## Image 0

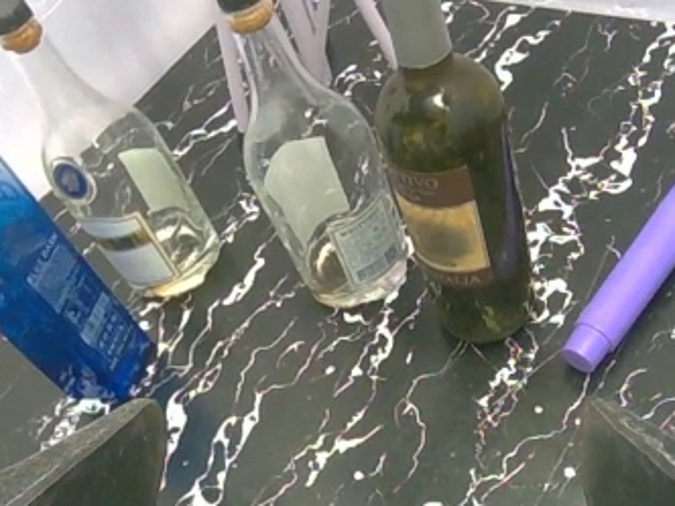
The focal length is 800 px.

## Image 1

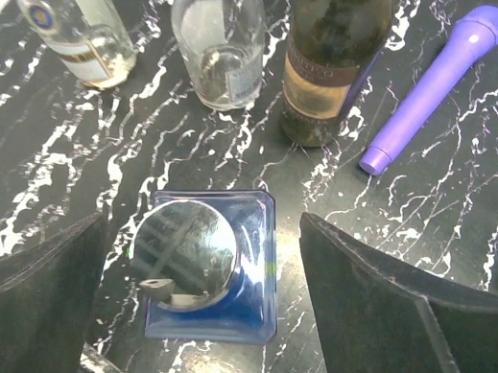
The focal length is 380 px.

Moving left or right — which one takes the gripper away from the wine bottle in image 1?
left
